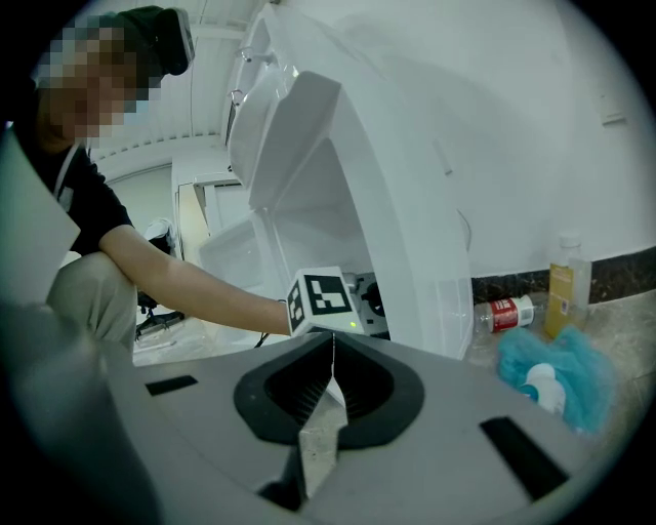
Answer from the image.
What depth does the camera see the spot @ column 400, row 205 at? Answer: 10.1 cm.
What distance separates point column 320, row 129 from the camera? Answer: 13.3 cm.
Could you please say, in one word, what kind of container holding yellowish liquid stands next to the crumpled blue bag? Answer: Bottle
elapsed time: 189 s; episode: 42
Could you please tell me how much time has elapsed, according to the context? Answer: 189 seconds
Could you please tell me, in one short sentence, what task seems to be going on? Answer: A person seems to be handling a device with a patterned marker cube beside a white fixture.
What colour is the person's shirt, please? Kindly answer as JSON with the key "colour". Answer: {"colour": "black"}
